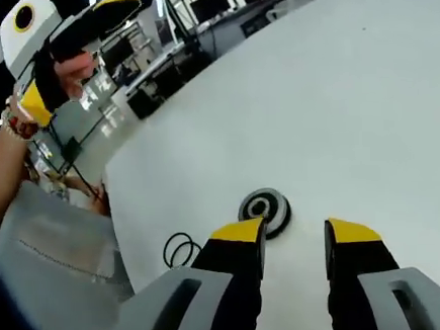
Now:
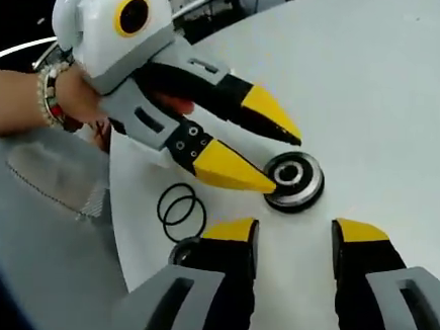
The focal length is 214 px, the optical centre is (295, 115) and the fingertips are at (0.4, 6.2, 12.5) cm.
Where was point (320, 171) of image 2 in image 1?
[285, 200]
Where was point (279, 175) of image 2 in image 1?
[252, 210]
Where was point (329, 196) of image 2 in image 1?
[297, 219]
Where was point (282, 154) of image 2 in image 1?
[252, 193]
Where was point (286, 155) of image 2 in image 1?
[255, 193]
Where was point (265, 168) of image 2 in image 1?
[240, 207]
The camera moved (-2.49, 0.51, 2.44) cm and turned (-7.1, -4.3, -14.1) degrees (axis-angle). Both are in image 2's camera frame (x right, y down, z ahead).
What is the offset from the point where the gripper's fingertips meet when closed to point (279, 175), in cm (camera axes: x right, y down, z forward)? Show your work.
Match in image 1: (252, 210)
Lens distortion: too large to triangulate
Depth ≈ 13.5 cm
Right of the camera = (x - centre x) · depth / focal length = (279 - 295) · 13.5 / 214 = -1.0 cm
Down from the camera = (y - centre y) · depth / focal length = (175 - 115) · 13.5 / 214 = 3.8 cm
Offset = (right, down, depth) - fingertips = (-1.0, 3.8, 13.5) - (0.4, 6.2, 12.5) = (-1.4, -2.4, 1.0) cm
Would closing now pinch that exact spot? no
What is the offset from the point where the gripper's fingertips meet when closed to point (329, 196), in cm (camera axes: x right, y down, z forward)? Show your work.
Match in image 1: (297, 219)
Lens distortion: too large to triangulate
Depth ≈ 13.7 cm
Right of the camera ≈ 2.3 cm
Down from the camera ≈ 5.5 cm
Offset = (right, down, depth) - fingertips = (2.3, 5.5, 13.7) - (0.4, 6.2, 12.5) = (1.9, -0.7, 1.2) cm
Would closing now pinch that exact spot? maybe
